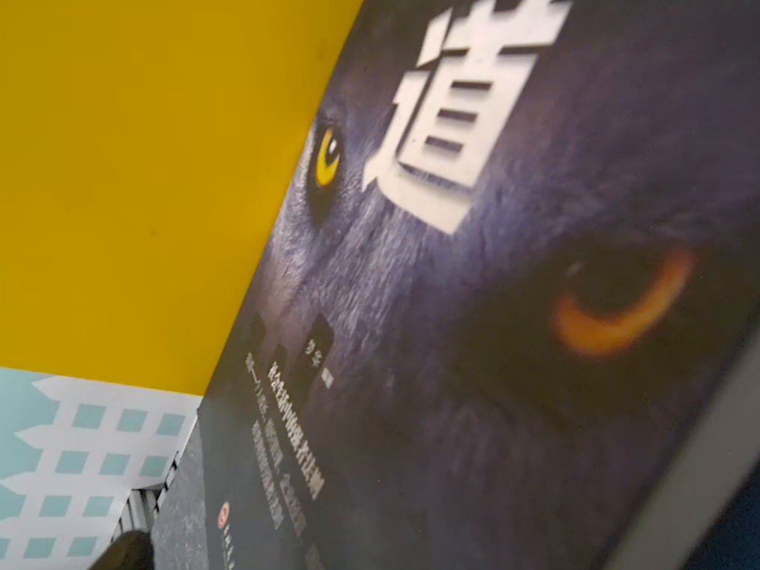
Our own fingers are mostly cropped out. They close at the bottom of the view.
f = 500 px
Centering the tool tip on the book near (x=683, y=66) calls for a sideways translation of 4.2 cm to the right.
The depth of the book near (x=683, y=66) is 5.7 cm.
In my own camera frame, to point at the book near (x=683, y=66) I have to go up.
